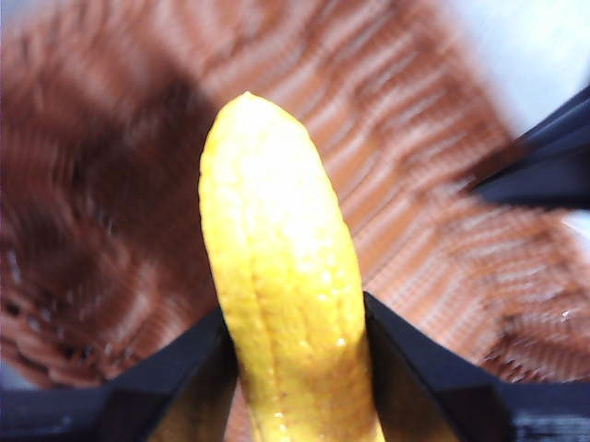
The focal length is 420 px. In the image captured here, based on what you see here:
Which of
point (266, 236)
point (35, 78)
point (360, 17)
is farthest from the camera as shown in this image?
point (360, 17)

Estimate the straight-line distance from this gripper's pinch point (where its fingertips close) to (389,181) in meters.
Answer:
0.122

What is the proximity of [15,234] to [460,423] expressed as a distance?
0.596 ft

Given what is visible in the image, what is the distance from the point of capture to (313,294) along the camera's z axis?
11.0 cm

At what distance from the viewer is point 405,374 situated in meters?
0.109

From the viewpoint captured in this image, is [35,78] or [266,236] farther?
[35,78]

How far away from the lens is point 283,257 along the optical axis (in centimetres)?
10.7

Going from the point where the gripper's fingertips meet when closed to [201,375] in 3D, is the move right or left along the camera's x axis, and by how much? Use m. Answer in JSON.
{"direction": "left", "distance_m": 0.026}

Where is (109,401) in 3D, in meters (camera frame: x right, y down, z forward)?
(-0.040, 0.038, 0.088)

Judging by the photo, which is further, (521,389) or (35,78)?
(35,78)

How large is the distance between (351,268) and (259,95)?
0.120 metres

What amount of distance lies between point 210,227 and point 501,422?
0.261 feet

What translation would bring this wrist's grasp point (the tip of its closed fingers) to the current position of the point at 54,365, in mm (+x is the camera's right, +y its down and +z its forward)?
(-106, 35, 49)

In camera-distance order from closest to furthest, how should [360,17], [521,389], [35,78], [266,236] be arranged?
[521,389] → [266,236] → [35,78] → [360,17]

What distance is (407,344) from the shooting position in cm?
11.4

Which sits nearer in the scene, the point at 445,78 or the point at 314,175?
the point at 314,175

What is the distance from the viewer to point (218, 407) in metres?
0.122

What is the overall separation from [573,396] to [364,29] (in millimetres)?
181

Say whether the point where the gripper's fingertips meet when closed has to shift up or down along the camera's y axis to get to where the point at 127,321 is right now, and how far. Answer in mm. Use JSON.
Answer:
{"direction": "down", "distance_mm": 20}

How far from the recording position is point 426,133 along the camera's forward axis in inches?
8.76

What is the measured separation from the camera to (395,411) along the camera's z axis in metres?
0.116

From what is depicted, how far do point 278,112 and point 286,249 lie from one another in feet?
0.131

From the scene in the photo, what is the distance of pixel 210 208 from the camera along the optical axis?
109 mm

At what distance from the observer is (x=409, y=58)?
8.17 inches

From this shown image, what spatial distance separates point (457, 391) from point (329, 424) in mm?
42

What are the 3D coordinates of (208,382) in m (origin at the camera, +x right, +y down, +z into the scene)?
(-0.025, 0.043, 0.113)

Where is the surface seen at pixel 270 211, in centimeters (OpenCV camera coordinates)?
(-0.8, -0.3, 10.6)
